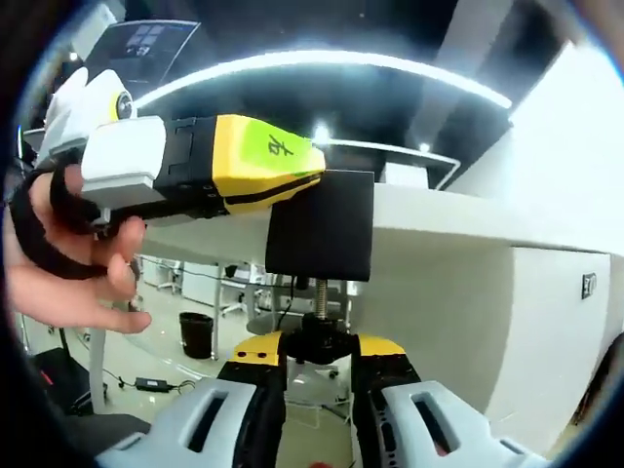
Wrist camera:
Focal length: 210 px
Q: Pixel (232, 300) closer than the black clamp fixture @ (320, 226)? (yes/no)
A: no
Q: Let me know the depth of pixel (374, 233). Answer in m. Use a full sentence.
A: Relative to the camera, pixel (374, 233) sits at a depth of 0.106 metres.
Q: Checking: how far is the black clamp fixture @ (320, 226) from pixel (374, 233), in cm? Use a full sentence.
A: The actual distance between the black clamp fixture @ (320, 226) and pixel (374, 233) is close to 3.1 centimetres.
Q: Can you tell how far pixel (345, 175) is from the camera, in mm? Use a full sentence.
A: Seen from the camera, pixel (345, 175) lies at a depth of 97 millimetres.
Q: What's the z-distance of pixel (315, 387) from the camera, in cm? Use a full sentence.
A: Relative to the camera, pixel (315, 387) sits at a depth of 90.4 centimetres.
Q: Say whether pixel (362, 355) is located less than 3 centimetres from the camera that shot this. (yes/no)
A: no
